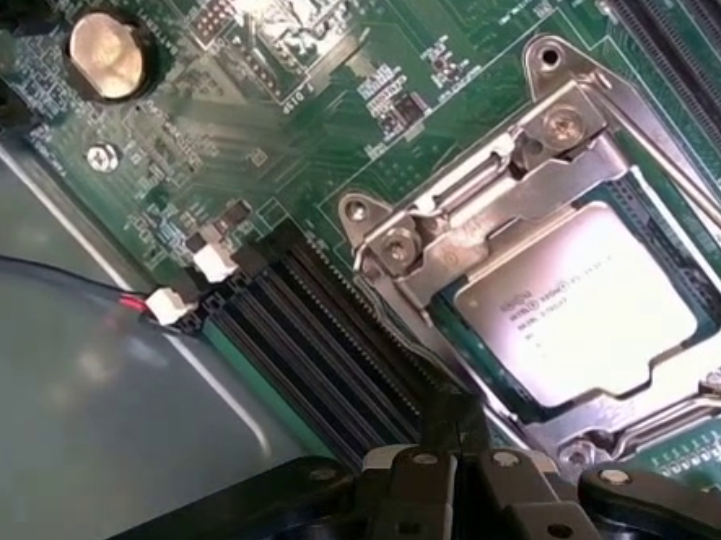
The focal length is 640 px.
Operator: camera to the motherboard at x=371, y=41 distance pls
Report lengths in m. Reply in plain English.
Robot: Looking through the camera, the motherboard at x=371, y=41 is about 0.140 metres away.
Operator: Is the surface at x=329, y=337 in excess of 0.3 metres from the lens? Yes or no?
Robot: No.
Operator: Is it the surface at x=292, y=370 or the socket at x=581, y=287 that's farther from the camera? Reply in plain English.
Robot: Of the two, the surface at x=292, y=370 and the socket at x=581, y=287, the farther is the surface at x=292, y=370.
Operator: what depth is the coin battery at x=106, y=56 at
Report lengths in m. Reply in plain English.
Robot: Along the camera's viewing axis, the coin battery at x=106, y=56 is 0.155 metres out.
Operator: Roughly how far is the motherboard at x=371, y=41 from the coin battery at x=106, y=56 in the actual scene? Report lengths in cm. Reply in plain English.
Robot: The distance from the motherboard at x=371, y=41 to the coin battery at x=106, y=56 is 6.5 centimetres.
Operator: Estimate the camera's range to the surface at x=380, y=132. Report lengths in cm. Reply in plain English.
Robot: The surface at x=380, y=132 has a depth from the camera of 14.8 centimetres.
